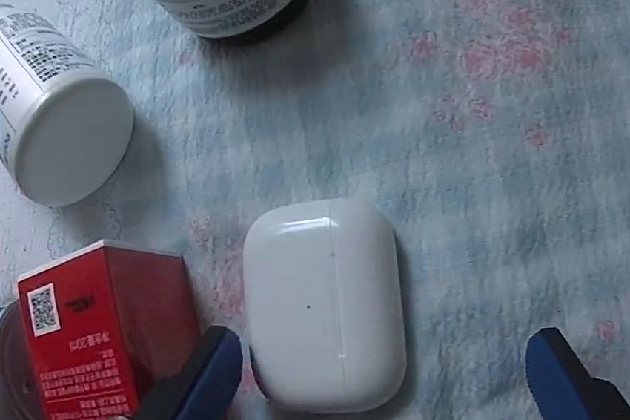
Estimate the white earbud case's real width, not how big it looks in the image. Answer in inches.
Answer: 1.7
